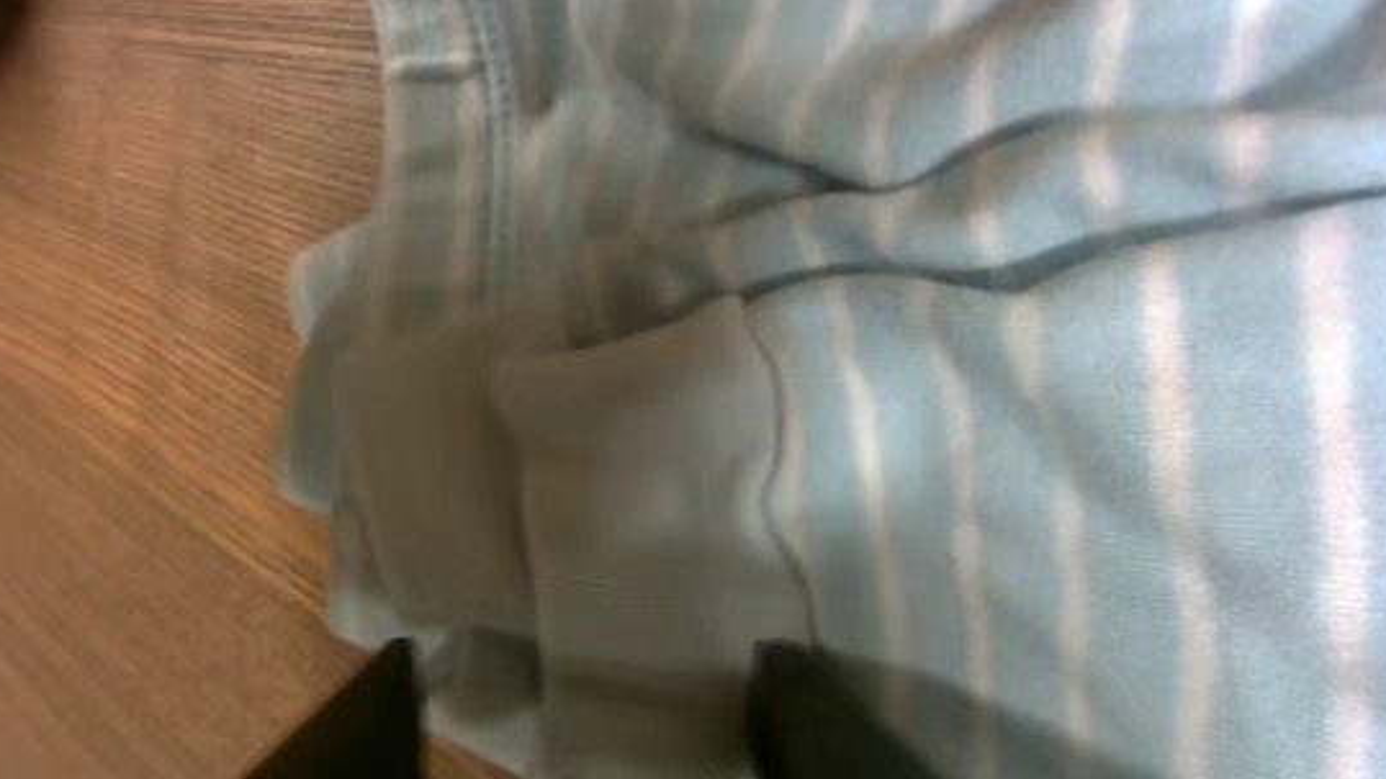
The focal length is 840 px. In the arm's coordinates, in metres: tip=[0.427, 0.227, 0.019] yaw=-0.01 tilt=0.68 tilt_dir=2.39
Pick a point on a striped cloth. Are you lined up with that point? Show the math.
Striped cloth: at (1032, 181)
Spot straight below the gripper: (609, 680)
Gap right in the image ≈ 0.042 m
Gap up in the image ≈ 0.051 m
Image right, in the arm's axes = (cos(yaw), sin(yaw)) = (cos(-0.01), sin(-0.01)) = (1.000, -0.010)
Image up, in the arm's axes = (-sin(yaw), cos(yaw)) = (0.010, 1.000)
Move = gap right · image right + gap up · image up = 0.042 · (1.000, -0.010) + 0.051 · (0.010, 1.000) = (0.043, 0.051) m
New position = tip + move = (0.427, 0.227) + (0.043, 0.051) = (0.470, 0.278) m
Distance to move = √(0.043² + 0.051²) = 0.067 m
Lined up (within 0.02 m)? 0.067 ≥ 0.02, so no
